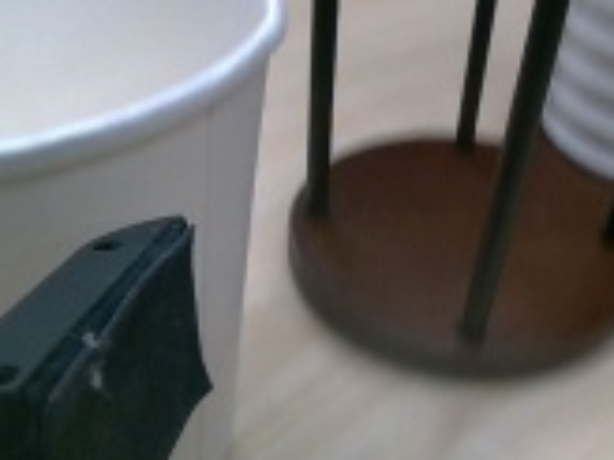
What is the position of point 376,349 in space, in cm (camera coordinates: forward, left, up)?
(21.9, -1.9, -3.2)

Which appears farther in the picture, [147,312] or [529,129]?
[529,129]

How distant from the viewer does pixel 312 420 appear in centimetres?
20.3

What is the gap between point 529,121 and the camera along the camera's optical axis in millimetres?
162

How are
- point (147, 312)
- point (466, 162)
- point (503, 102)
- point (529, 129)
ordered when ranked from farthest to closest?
1. point (503, 102)
2. point (466, 162)
3. point (529, 129)
4. point (147, 312)

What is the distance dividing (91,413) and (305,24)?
0.33 m

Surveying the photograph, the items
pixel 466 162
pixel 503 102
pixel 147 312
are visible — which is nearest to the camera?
pixel 147 312

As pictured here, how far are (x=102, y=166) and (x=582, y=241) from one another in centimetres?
17.8

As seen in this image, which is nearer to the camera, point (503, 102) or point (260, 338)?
point (260, 338)

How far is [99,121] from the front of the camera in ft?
0.35

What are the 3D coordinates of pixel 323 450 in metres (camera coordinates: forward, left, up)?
(0.196, -0.005, -0.052)

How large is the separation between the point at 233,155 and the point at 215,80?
1.8 cm

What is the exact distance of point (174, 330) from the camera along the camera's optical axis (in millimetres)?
93

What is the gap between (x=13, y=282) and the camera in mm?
103

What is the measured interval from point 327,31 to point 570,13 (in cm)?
10.1

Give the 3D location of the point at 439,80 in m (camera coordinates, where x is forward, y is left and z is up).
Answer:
(0.344, -0.058, 0.064)

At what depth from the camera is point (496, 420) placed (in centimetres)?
20.2

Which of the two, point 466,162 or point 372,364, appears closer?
point 372,364

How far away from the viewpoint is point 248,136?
0.443 ft

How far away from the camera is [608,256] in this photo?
9.25 inches

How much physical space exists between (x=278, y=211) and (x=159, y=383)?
7.05 inches

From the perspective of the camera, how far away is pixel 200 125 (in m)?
0.12

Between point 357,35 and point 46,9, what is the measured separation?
0.23 meters
